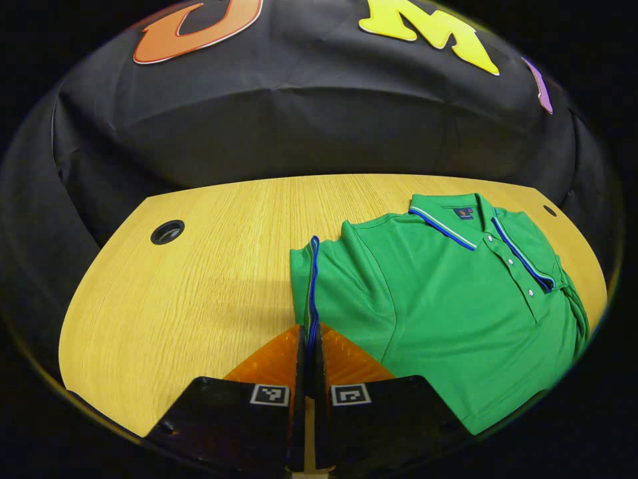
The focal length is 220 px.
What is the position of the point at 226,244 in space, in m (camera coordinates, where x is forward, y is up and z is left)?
(0.208, -0.006, 0.096)

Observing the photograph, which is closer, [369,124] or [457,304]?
[457,304]

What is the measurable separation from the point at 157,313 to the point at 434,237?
0.294m

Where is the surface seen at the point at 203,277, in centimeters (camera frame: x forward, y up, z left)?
(17.6, -4.0, 10.9)

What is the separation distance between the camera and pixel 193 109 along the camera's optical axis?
0.236 metres

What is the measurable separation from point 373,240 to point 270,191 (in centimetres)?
17.7

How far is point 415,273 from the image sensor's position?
0.176 metres

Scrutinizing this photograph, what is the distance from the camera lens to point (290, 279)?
0.179 meters

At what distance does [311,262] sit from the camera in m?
0.189

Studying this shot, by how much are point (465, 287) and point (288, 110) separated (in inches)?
13.62

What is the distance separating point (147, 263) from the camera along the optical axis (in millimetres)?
186

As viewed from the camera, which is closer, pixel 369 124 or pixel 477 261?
pixel 477 261

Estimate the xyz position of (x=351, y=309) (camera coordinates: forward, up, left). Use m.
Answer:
(0.153, -0.061, -0.025)

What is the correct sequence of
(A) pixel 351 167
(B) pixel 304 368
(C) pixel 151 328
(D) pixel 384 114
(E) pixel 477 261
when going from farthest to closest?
(A) pixel 351 167, (D) pixel 384 114, (E) pixel 477 261, (C) pixel 151 328, (B) pixel 304 368

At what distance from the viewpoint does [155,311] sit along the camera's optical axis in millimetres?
142

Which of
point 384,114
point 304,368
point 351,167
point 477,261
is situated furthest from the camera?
point 351,167

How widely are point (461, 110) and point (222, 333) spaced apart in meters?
0.511

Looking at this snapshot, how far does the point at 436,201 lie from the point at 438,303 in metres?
0.176

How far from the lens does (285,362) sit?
9.0 centimetres

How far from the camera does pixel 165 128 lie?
24.3 centimetres

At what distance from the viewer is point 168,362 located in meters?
0.107

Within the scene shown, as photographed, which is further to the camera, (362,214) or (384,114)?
(384,114)

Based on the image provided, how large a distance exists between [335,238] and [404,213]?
102mm
